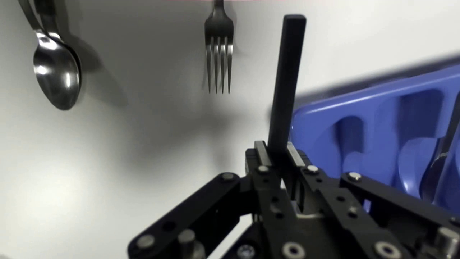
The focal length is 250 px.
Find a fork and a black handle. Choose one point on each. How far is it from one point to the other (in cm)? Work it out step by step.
Fork: pixel (219, 29), depth ≈ 21.3 cm
Black handle: pixel (47, 11), depth ≈ 21.1 cm
Offset in the image plane ≈ 14.8 cm
Depth offset = 21.3 − 21.1 = 0.2 cm
Distance = √(offset in the image plane² + depth offset²) = √(14.8² + 0.2²) = 14.8 cm
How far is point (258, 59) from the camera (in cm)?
23.8
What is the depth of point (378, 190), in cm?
11.0
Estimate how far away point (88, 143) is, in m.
0.293
